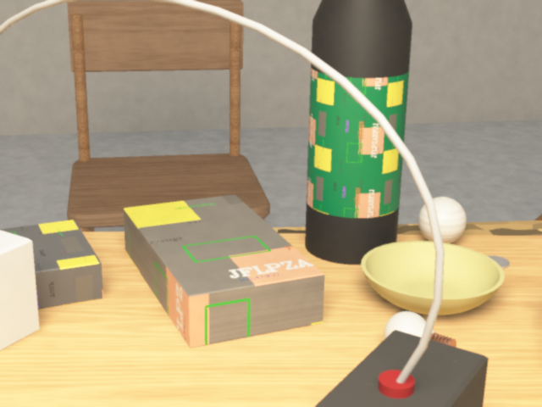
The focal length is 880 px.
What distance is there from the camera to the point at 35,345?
1.865 feet

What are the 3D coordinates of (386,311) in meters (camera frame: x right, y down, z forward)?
(0.082, 0.077, 0.623)

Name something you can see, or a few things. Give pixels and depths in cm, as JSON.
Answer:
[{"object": "box", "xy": [222, 270], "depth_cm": 59.3}, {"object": "bowl", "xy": [418, 275], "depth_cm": 66.7}, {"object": "ball", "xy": [446, 218], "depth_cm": 71.8}]

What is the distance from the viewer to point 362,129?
0.659 meters

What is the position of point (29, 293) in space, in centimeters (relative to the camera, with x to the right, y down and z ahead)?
(-15.7, 5.9, 57.0)

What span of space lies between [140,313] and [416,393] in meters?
0.260

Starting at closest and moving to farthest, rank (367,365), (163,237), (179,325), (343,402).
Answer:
1. (343,402)
2. (367,365)
3. (179,325)
4. (163,237)

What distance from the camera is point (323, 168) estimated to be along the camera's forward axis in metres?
0.681

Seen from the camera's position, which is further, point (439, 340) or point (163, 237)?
point (163, 237)

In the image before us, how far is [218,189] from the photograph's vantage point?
2.011 meters

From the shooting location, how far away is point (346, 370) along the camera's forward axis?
1.791ft

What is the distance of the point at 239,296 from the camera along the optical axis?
1.869ft

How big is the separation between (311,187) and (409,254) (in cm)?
9.4

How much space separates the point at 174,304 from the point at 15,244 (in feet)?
0.365

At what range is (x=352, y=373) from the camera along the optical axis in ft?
1.388

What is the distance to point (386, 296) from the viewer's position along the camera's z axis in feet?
1.995

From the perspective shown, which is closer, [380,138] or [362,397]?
[362,397]

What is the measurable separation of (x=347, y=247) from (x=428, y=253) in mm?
63
